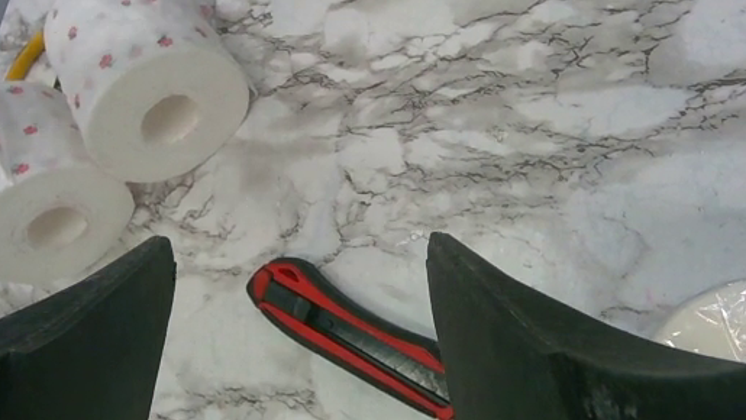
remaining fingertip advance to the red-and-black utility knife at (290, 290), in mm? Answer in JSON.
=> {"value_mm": 77}
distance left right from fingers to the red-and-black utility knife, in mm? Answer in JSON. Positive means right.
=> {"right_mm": -11}
